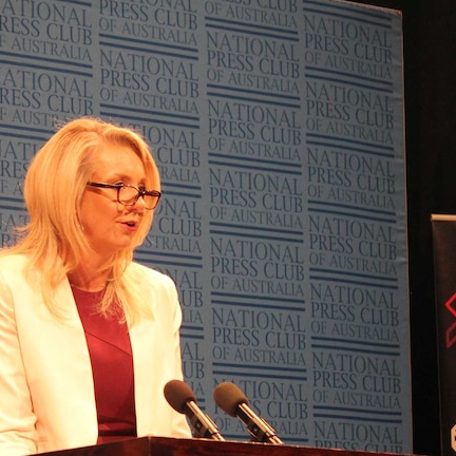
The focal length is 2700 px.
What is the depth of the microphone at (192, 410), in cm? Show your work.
Edges: (169, 381), (213, 440)
Actual size parallel to the image plane ~ 12.2 cm
Apparent size = sqrt((213 - 169)**2 + (440 - 381)**2) = 74 px
Distance from the camera = focal length * actual size / apparent size = 2700 * 12.2 / 74 = 445.1 cm
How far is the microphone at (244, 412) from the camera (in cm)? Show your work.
Edges: (217, 384), (277, 445)
Actual size parallel to the image plane ~ 13.9 cm
Apparent size = sqrt((277 - 217)**2 + (445 - 384)**2) = 86 px
Distance from the camera = focal length * actual size / apparent size = 2700 * 13.9 / 86 = 436.4 cm
